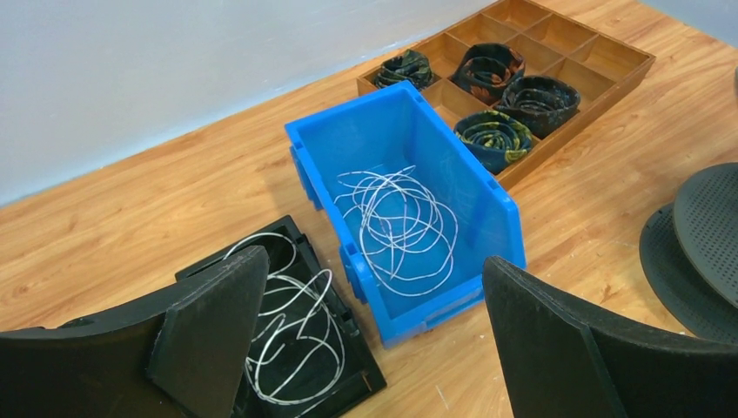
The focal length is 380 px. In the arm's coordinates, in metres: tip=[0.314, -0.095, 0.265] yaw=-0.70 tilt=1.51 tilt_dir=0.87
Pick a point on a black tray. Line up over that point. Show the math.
Black tray: pixel (362, 382)
Where the gripper would land: (399, 392)
Gap right in the picture ≈ -0.030 m
Gap up in the picture ≈ 0.000 m
Picture right, in the arm's axes = (cos(yaw), sin(yaw)) = (cos(-0.70), sin(-0.70)) = (0.765, -0.644)
Picture up, in the arm's axes = (-sin(yaw), cos(yaw)) = (0.644, 0.765)
Move = gap right · picture right + gap up · picture up = -0.030 · (0.765, -0.644) + 0.000 · (0.644, 0.765) = (-0.023, 0.019) m
Goal = tip + move = (0.314, -0.095) + (-0.023, 0.019) = (0.291, -0.076) m
Distance to move = √((-0.023)² + 0.019²) = 0.030 m
Already lined up (within 0.02 m)? 0.030 ≥ 0.02, so no
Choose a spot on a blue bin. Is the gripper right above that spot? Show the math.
Blue bin: pixel (383, 132)
Where the gripper would land: (399, 392)
Gap right in the picture ≈ -0.011 m
Gap up in the picture ≈ 0.280 m
Picture right, in the arm's axes = (cos(yaw), sin(yaw)) = (cos(-0.70), sin(-0.70)) = (0.765, -0.644)
Picture up, in the arm's axes = (-sin(yaw), cos(yaw)) = (0.644, 0.765)
Move = gap right · picture right + gap up · picture up = -0.011 · (0.765, -0.644) + 0.280 · (0.644, 0.765) = (0.172, 0.221) m
Goal = tip + move = (0.314, -0.095) + (0.172, 0.221) = (0.486, 0.126) m
Distance to move = √(0.172² + 0.221²) = 0.280 m
Lined up (within 0.02 m)? 0.280 ≥ 0.02, so no
